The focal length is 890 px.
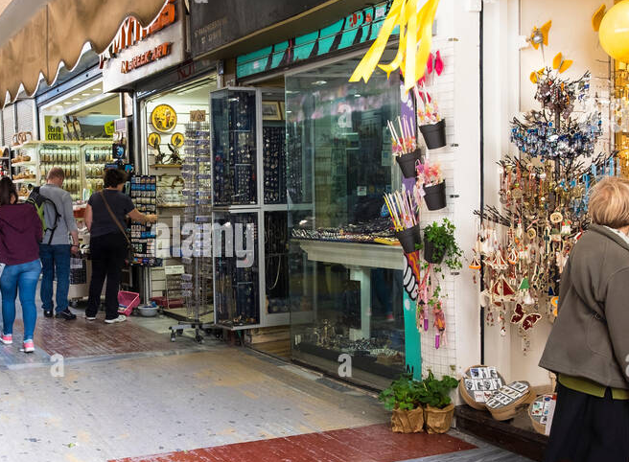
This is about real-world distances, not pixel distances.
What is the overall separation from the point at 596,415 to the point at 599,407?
39 millimetres

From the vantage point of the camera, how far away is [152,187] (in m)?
11.7

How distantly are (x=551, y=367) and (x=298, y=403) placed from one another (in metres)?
2.98

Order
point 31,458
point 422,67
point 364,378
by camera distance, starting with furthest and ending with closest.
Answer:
1. point 364,378
2. point 31,458
3. point 422,67

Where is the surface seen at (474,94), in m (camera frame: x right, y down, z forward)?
(1.04, -0.90, 6.17)

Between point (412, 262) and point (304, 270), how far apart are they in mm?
2254

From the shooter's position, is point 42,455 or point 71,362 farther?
point 71,362

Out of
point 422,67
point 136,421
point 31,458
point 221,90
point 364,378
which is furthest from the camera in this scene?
point 221,90

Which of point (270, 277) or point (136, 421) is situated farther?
point (270, 277)

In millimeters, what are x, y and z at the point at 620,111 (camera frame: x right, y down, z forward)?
(2430, -944, 7607)

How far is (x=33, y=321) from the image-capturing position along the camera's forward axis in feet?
29.0

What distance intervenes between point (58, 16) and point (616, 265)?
119 inches

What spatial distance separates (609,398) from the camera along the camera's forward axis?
4203 millimetres

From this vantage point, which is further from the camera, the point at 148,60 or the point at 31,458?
the point at 148,60

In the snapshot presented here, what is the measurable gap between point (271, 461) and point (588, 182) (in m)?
2.67

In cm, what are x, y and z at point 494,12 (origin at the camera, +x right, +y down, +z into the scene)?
(116, -143, 617)

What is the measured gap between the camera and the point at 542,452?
543cm

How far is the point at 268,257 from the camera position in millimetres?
9491

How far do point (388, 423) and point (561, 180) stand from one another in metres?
2.01

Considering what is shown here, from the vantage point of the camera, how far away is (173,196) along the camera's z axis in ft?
39.3

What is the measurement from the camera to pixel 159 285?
11964mm

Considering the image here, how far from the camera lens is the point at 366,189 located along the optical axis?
7.50m

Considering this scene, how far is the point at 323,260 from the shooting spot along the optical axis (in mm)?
8127
